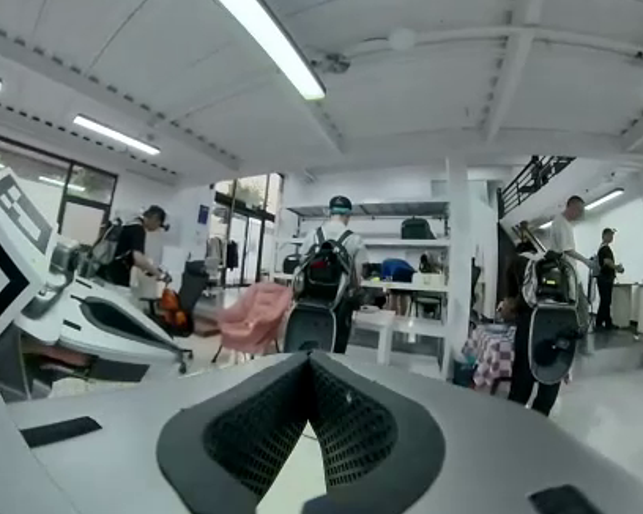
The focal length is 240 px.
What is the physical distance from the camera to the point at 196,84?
1.898 m

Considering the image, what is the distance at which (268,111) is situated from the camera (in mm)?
2416

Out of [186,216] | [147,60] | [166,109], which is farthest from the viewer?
[186,216]

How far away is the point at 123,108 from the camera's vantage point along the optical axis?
6.447 ft

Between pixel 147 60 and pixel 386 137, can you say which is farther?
pixel 386 137

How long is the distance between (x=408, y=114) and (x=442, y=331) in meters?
2.337

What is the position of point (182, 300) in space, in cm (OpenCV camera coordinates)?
(-146.5, 47.8, 226.8)

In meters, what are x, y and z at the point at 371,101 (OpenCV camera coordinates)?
(0.544, -1.633, 2.196)

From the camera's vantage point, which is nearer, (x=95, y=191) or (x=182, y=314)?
(x=182, y=314)

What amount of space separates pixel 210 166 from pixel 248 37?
2.996 m

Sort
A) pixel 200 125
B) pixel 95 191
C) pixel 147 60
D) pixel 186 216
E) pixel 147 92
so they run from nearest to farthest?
pixel 147 60 → pixel 147 92 → pixel 200 125 → pixel 95 191 → pixel 186 216

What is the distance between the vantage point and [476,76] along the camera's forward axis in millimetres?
1589

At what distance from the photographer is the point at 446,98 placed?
197.1 cm

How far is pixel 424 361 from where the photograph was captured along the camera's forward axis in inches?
95.08

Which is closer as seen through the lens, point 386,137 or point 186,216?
point 386,137

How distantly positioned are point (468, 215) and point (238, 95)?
2778 mm

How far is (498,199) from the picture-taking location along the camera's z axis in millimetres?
6382

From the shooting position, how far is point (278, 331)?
2.518m

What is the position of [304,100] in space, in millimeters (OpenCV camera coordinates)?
(-151, -1548, 2056)

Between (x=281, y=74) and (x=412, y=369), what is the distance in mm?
3012

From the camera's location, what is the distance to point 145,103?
2090mm

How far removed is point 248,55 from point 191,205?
13.540 feet

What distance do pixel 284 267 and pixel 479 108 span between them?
2.880 m
